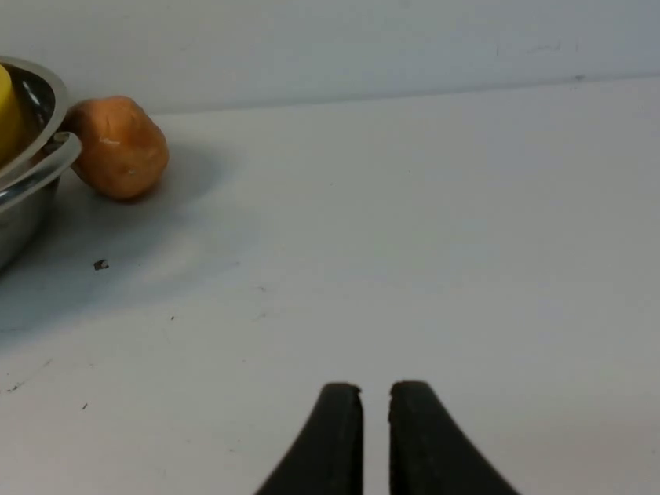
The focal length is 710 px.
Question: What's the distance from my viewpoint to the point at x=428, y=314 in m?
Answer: 0.359

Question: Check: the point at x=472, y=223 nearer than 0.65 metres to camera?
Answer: Yes

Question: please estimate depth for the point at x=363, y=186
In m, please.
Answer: 0.475

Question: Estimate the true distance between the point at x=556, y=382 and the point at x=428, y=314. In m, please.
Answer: 0.074

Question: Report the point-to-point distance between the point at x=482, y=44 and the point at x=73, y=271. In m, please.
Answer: 0.357

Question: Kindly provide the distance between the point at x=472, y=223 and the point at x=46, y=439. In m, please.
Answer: 0.254

